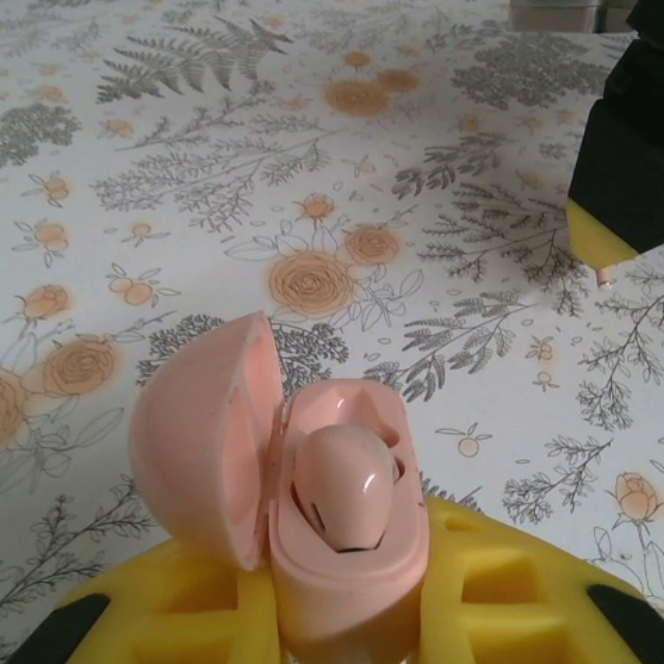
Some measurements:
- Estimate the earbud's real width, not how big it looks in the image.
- Looks like 1.2 centimeters.
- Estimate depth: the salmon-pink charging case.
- The camera is 6.3 centimeters from the salmon-pink charging case.
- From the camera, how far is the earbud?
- The depth is 6.5 centimeters.
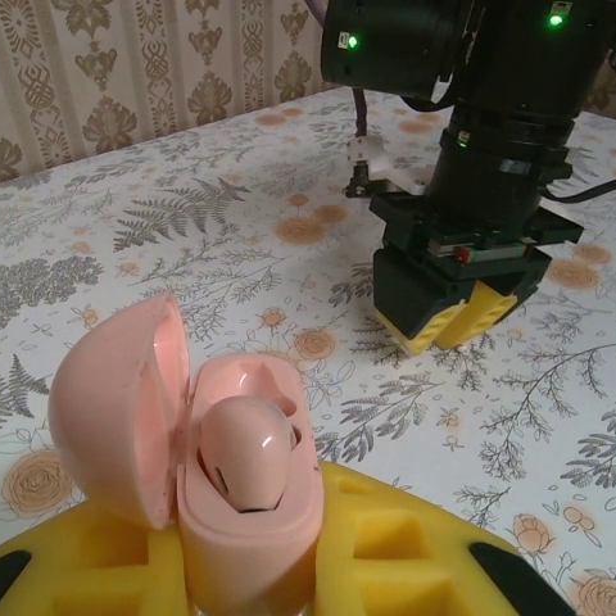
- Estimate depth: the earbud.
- The camera is 7.2 centimeters from the earbud.
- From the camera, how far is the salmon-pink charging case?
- The depth is 7.1 centimeters.
